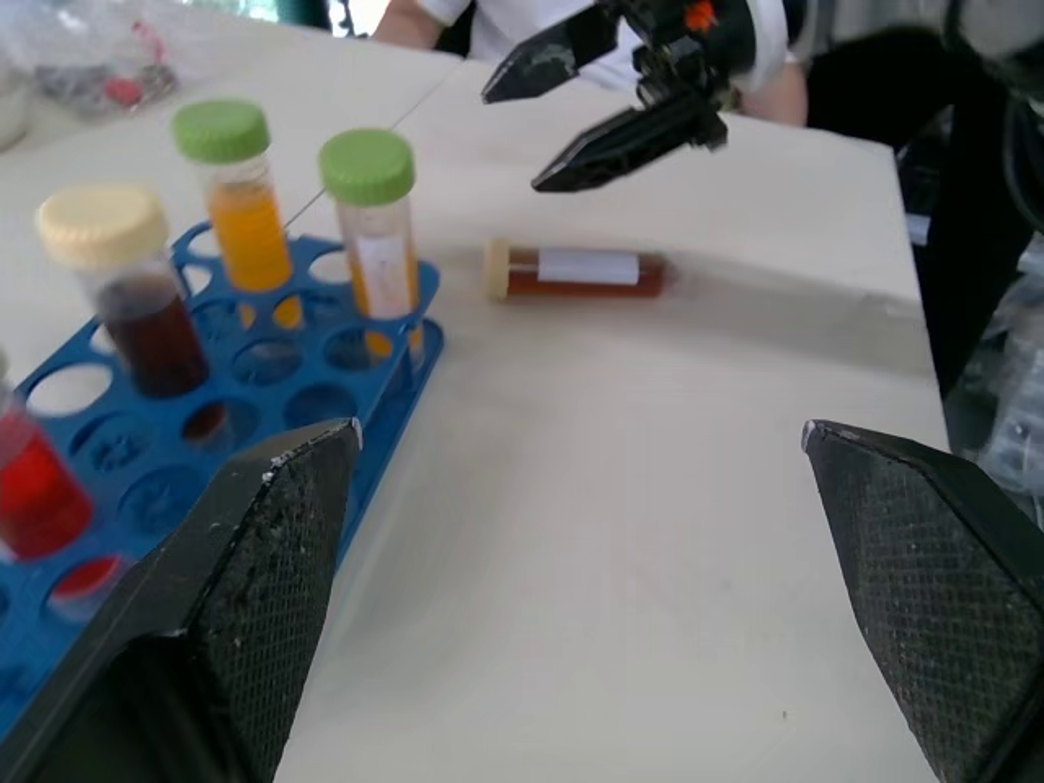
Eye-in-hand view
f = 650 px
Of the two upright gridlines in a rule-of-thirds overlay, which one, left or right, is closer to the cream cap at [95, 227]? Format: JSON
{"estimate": "left"}
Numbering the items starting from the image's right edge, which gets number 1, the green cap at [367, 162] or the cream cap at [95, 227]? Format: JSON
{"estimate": "the green cap"}
